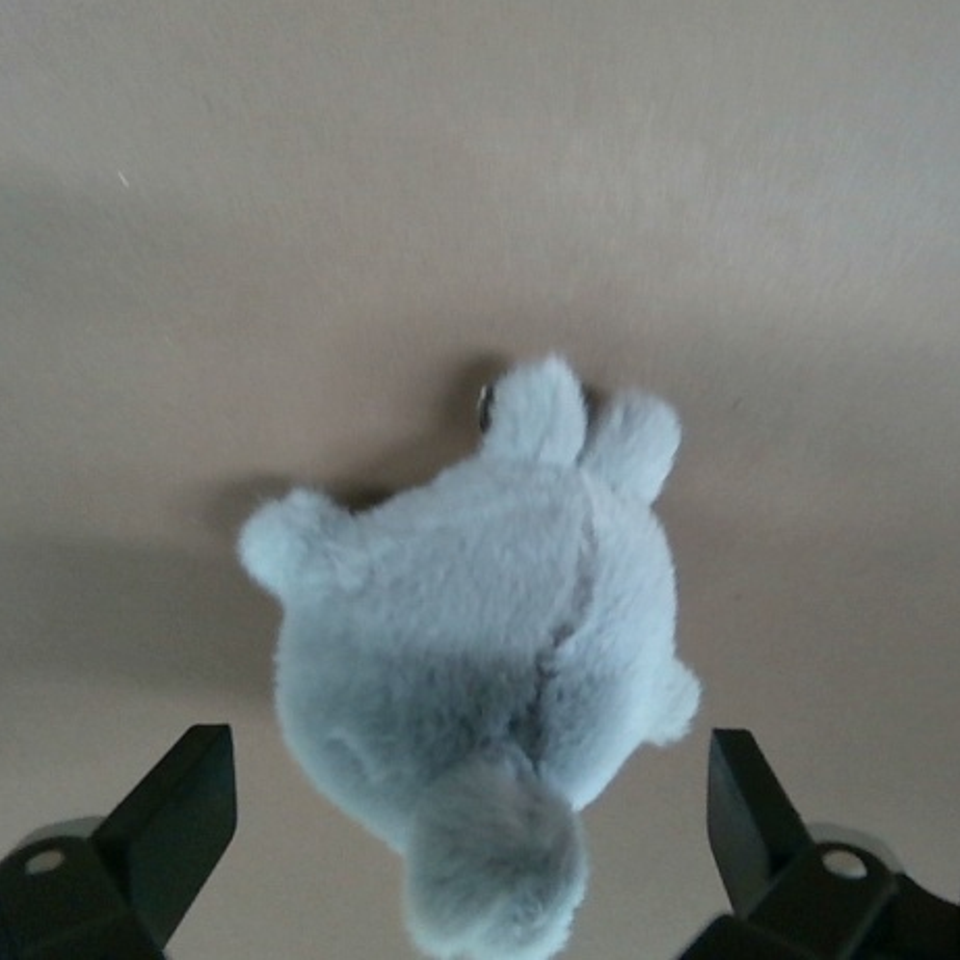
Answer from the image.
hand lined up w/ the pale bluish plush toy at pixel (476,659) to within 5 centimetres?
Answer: yes
